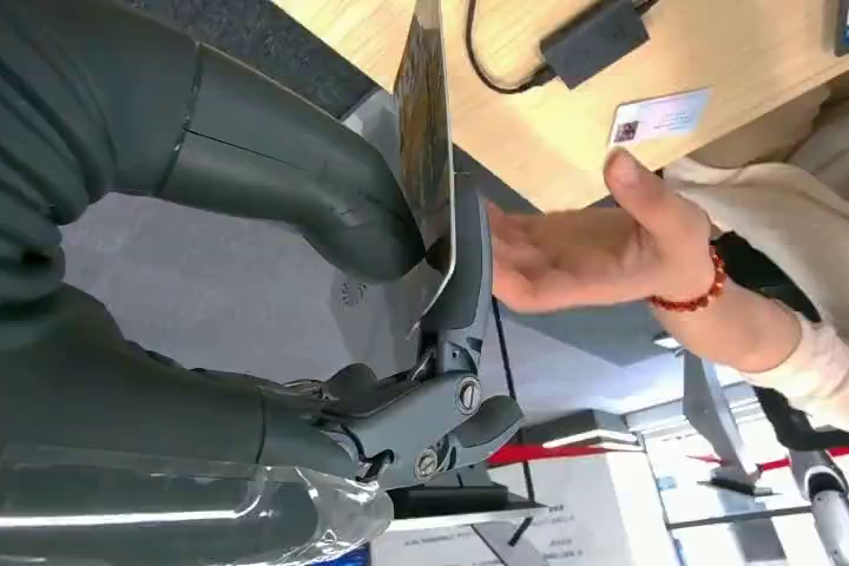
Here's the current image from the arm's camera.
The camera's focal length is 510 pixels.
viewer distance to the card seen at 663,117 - 19.4 in.
